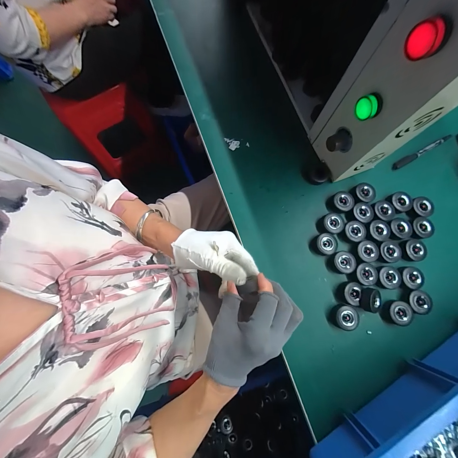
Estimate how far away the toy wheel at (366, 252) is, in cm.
35.5
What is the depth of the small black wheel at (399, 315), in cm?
33.4
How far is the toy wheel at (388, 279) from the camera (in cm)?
34.5
